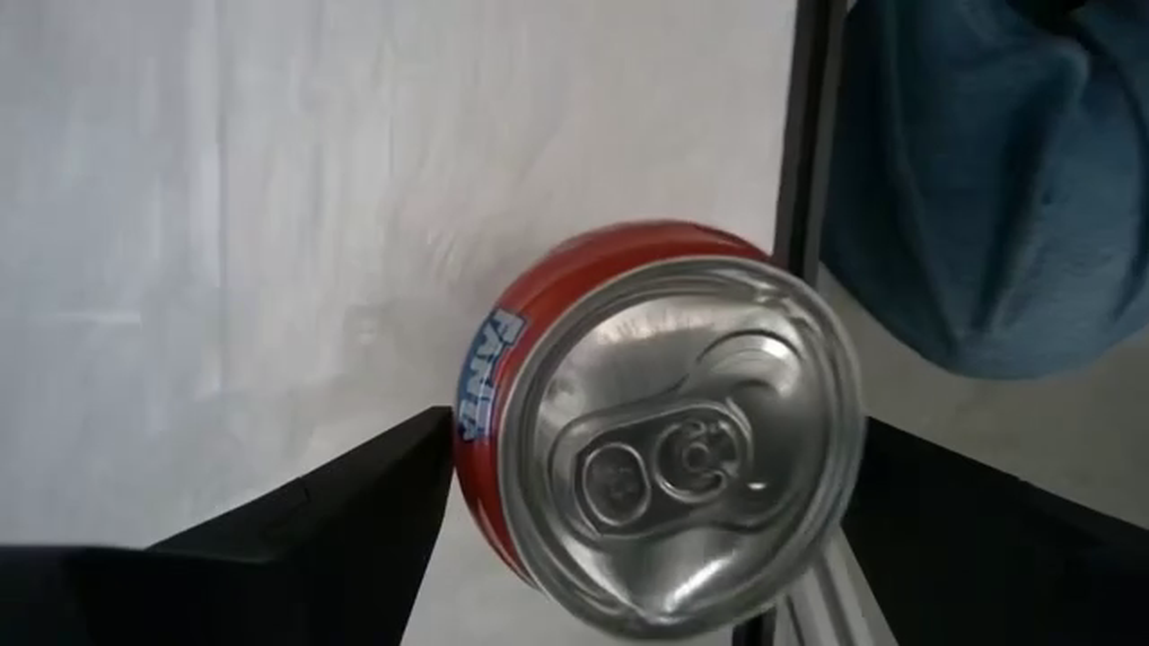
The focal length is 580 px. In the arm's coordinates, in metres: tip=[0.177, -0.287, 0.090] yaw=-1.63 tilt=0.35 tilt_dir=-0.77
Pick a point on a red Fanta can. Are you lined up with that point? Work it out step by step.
Red Fanta can: pixel (656, 447)
Where the gripper would land: (633, 429)
Gap right in the image ≈ -0.005 m (as if seen from straight overhead; perspective puts the point's pixel right of the landing spot)
Gap up in the image ≈ 0.004 m
Image right, in the arm's axes = (cos(yaw), sin(yaw)) = (cos(-1.63), sin(-1.63)) = (-0.059, -0.998)
Image up, in the arm's axes = (-sin(yaw), cos(yaw)) = (0.998, -0.059)
Move = gap right · image right + gap up · image up = -0.005 · (-0.059, -0.998) + 0.004 · (0.998, -0.059) = (0.004, 0.005) m
New position = tip + move = (0.177, -0.287) + (0.004, 0.005) = (0.181, -0.282) m
Distance to move = √(0.004² + 0.005²) = 0.006 m
Lined up (within 0.02 m)? 0.006 < 0.02, so yes
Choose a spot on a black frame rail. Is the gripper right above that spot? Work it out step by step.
Black frame rail: pixel (812, 146)
Where the gripper would land: (633, 429)
Gap right in the image ≈ 0.096 m
Gap up in the image ≈ 0.076 m
Image right, in the arm's axes = (cos(yaw), sin(yaw)) = (cos(-1.63), sin(-1.63)) = (-0.059, -0.998)
Image up, in the arm's axes = (-sin(yaw), cos(yaw)) = (0.998, -0.059)
Move = gap right · image right + gap up · image up = 0.096 · (-0.059, -0.998) + 0.076 · (0.998, -0.059) = (0.070, -0.100) m
New position = tip + move = (0.177, -0.287) + (0.070, -0.100) = (0.247, -0.387) m
Distance to move = √(0.070² + (-0.100)²) = 0.122 m
Lined up (within 0.02 m)? 0.122 ≥ 0.02, so no
